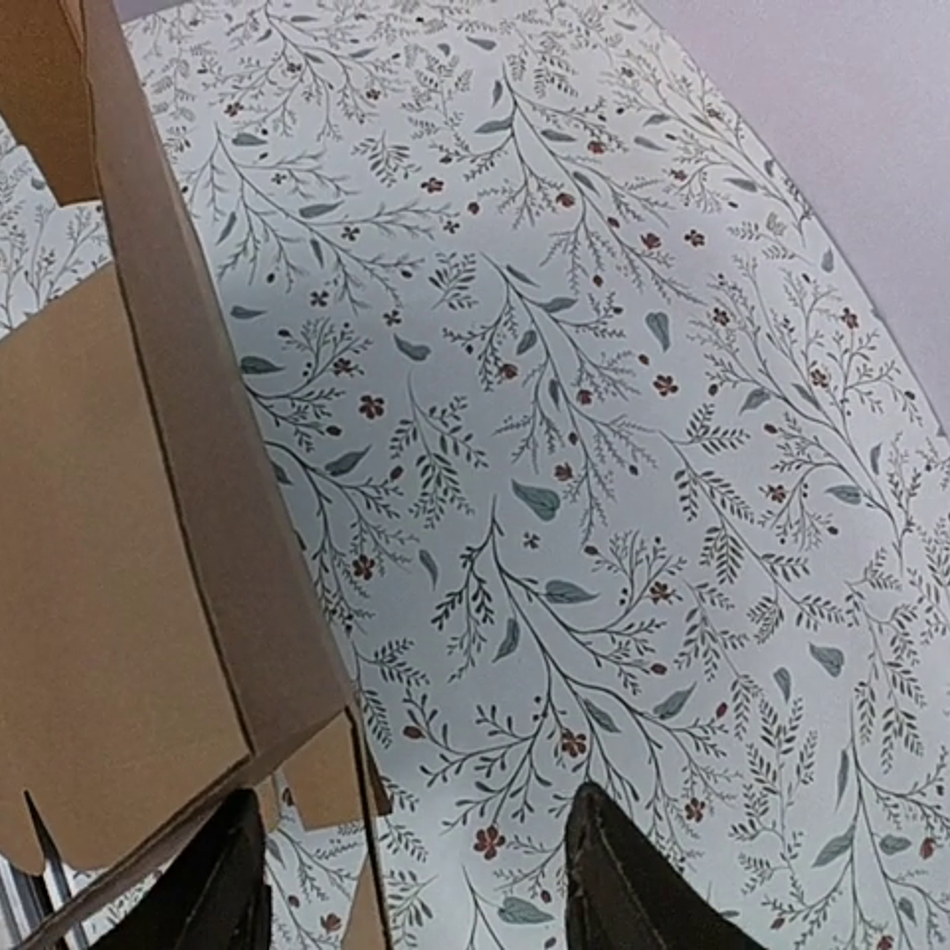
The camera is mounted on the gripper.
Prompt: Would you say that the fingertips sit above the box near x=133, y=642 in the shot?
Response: No

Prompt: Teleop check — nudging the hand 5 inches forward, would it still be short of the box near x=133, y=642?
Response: Yes

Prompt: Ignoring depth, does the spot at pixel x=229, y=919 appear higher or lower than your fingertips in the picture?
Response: Lower

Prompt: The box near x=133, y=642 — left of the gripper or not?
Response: Yes

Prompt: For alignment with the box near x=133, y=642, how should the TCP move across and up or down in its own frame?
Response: Left by 6.3 inches, down by 6.1 inches

